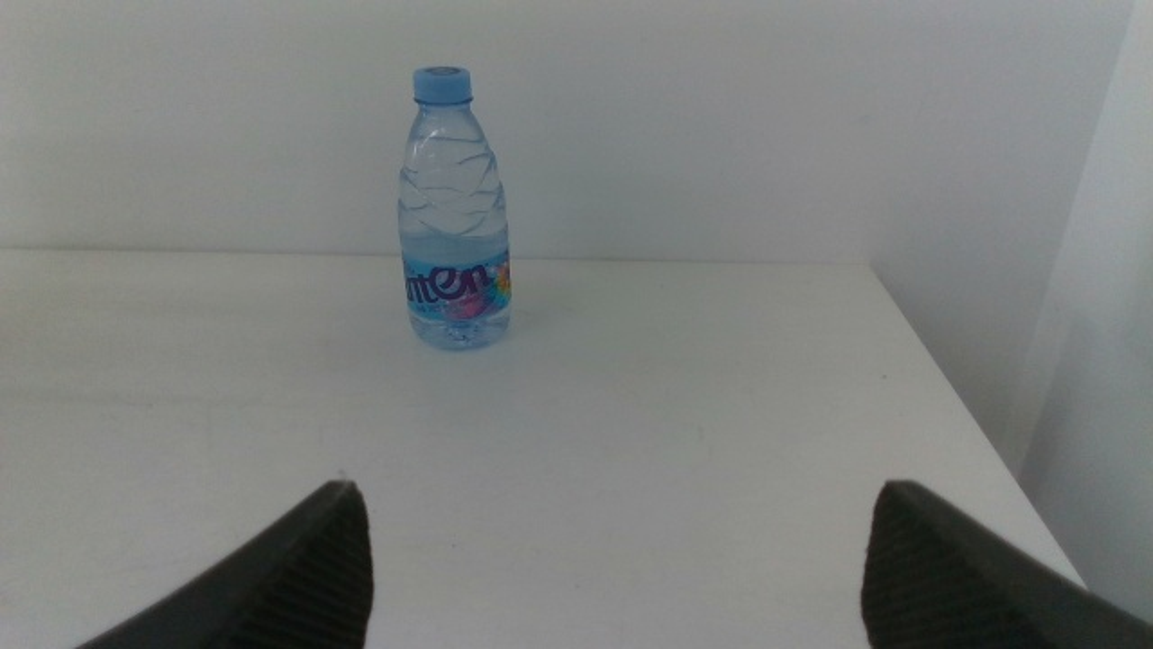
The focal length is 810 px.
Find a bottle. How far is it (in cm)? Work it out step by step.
Location: (451, 206)
Edge pixels: (435, 67), (466, 346)
Span in pixels = sqrt((466 - 435)**2 + (346 - 67)**2) = 281 px
True span ~ 16.9 cm
Depth = focal length * true span / span in pixels = 810 * 16.9 / 281 = 48.7 cm
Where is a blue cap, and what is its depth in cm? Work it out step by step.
Location: (442, 83)
Edge pixels: (415, 85), (469, 85)
Span in pixels = 469 - 415 = 54 px
True span ~ 3.0 cm
Depth = focal length * true span / span in pixels = 810 * 3.0 / 54 = 45.0 cm
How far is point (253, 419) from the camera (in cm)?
44.9
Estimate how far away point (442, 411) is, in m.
0.460
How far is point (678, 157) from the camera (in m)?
0.614
